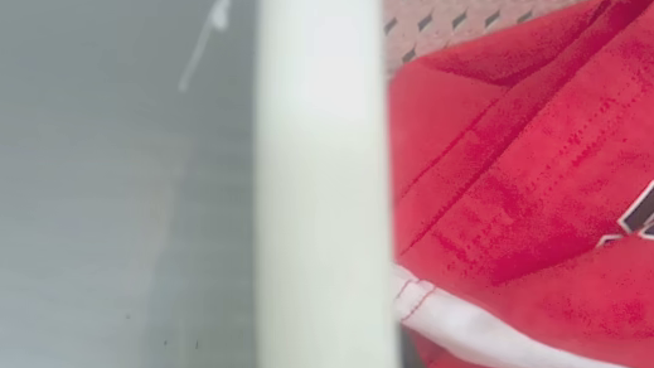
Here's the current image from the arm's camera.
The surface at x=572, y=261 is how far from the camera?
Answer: Depth: 6.1 inches.
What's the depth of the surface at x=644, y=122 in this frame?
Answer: About 6.5 inches.
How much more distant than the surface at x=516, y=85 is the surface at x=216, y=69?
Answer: Just about 2.6 inches.
